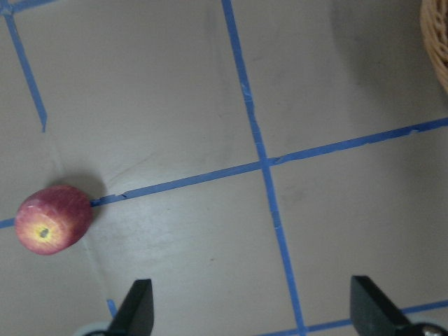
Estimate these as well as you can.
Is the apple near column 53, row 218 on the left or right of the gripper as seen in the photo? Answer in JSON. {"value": "left"}
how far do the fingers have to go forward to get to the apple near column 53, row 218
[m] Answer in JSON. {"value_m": 0.187}
